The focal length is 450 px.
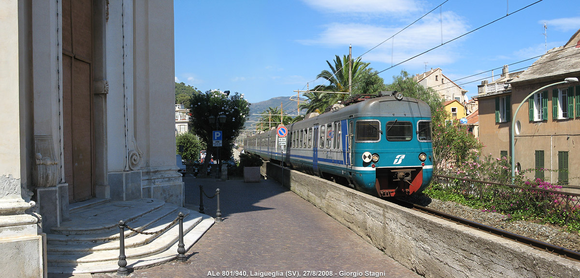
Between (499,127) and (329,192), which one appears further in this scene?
(499,127)

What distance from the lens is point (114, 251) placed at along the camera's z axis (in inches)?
292

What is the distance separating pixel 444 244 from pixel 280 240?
3.97 meters

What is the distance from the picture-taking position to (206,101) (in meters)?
33.3

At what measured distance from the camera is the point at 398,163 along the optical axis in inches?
508

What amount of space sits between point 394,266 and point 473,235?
7.08ft

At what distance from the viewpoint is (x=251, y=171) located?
2281 centimetres

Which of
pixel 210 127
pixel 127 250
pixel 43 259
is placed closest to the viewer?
pixel 43 259

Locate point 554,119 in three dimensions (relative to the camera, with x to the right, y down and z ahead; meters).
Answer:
(13.84, -1.00, 23.58)

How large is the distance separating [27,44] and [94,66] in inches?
155

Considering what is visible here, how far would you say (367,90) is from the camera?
3919cm

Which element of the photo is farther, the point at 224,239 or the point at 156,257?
the point at 224,239

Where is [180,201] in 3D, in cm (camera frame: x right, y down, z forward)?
(-321, 182, 1316)

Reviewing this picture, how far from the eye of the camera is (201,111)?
3334 cm

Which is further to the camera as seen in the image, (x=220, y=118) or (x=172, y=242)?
(x=220, y=118)

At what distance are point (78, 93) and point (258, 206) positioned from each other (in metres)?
6.44

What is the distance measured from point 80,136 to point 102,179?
1295mm

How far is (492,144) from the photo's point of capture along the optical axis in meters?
28.9

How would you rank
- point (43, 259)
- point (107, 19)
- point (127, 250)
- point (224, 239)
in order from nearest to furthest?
point (43, 259)
point (127, 250)
point (224, 239)
point (107, 19)

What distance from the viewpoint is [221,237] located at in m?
9.78

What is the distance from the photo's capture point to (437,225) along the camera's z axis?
22.4ft

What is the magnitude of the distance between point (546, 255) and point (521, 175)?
11.0 metres

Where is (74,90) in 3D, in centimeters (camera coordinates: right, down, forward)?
(-508, -116, 1061)
